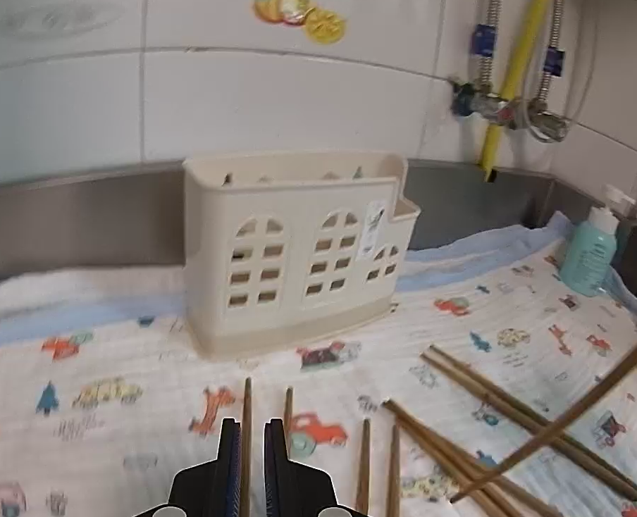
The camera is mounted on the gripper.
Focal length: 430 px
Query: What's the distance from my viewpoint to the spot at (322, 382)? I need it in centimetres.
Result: 31.9 cm.
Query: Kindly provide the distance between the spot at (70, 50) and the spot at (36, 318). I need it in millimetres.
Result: 237 mm.
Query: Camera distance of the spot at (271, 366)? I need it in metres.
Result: 0.326 m.
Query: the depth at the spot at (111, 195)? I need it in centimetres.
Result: 34.9 cm.
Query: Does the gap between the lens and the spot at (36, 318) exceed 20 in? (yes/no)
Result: No.
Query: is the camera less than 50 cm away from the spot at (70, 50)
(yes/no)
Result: Yes.
